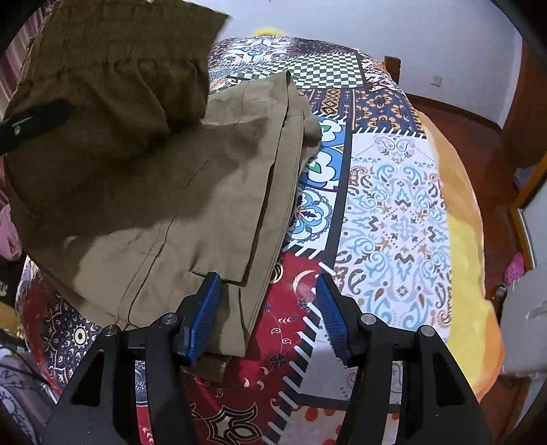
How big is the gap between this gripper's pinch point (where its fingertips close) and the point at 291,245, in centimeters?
3.9

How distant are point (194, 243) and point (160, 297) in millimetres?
42

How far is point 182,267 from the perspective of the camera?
0.398 ft

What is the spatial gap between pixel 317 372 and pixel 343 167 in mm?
183

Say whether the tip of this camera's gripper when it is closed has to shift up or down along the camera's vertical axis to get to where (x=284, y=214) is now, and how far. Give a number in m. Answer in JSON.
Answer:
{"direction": "up", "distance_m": 0.045}

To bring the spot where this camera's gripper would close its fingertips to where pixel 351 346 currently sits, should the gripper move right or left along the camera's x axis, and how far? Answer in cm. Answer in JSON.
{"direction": "right", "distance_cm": 2.9}

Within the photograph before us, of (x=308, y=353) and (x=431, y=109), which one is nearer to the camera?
(x=308, y=353)

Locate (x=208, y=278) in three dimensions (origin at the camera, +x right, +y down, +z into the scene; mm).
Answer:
(-31, 28, 106)

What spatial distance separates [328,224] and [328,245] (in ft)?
0.07

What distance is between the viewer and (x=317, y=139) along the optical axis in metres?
0.21

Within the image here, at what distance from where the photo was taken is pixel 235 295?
4.62 inches

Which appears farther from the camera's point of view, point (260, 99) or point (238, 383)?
point (260, 99)

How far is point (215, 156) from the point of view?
0.18m

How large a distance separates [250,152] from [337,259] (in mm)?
117

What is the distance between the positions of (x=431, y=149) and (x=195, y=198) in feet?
0.84

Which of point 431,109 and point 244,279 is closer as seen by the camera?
point 244,279

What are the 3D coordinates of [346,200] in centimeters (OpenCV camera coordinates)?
(6.9, -2.2, 17.4)

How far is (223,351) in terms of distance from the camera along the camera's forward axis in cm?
9.6

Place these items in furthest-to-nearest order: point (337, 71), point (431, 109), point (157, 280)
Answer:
point (431, 109), point (337, 71), point (157, 280)

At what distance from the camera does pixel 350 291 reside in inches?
4.97

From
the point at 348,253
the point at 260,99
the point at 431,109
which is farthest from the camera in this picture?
the point at 431,109

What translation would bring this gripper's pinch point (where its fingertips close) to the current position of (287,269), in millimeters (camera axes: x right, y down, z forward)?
(12, -6, 15)

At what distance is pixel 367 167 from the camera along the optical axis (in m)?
0.19

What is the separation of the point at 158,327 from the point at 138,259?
70 millimetres

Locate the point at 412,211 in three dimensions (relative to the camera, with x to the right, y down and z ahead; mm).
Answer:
(123, -12, 148)

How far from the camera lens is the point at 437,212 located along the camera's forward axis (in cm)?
14.2

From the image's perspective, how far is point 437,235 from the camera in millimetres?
131
